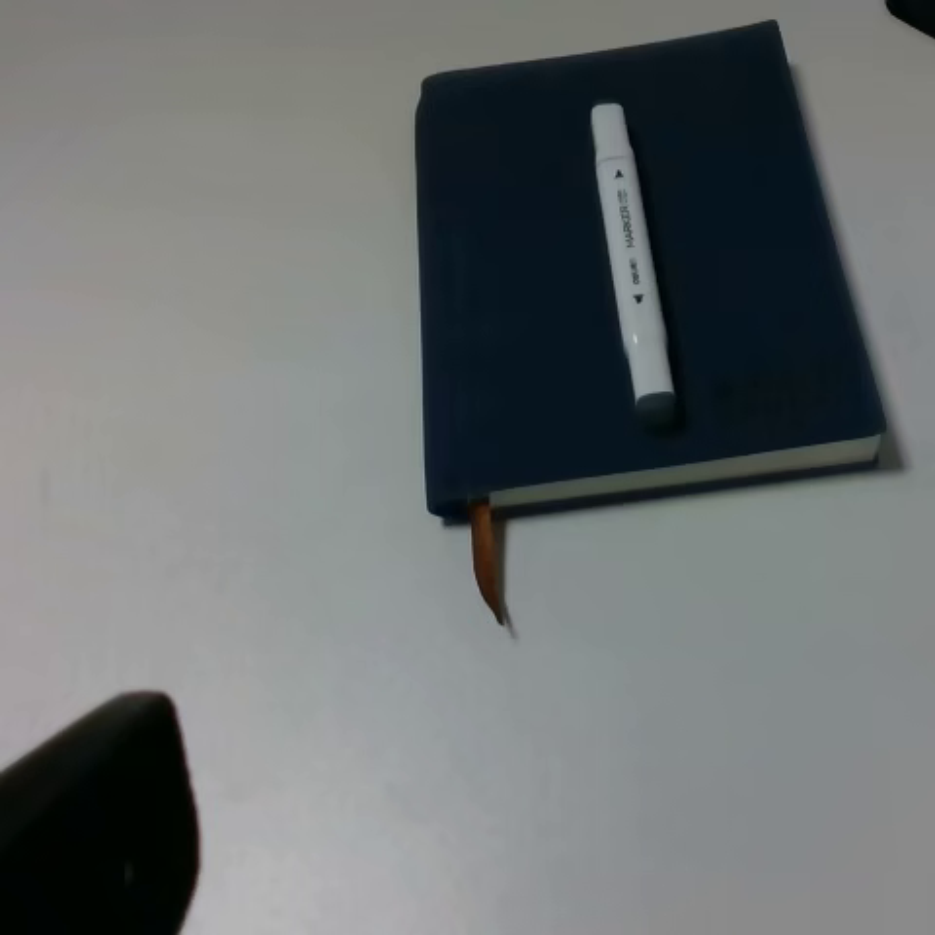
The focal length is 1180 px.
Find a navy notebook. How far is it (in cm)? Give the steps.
Location: (530, 419)
Endpoints: (422, 303), (832, 242)
Span in the image = √((832 - 422)² + (303 - 242)²) = 415 px
Actual span ≈ 15.4 cm
Distance = focal length · actual span / span in the image = 1180 · 15.4 / 415 = 43.8 cm
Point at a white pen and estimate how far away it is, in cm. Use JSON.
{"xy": [634, 277], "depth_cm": 41.8}
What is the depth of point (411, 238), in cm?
48.0
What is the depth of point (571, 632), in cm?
37.9
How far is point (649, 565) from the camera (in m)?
0.390
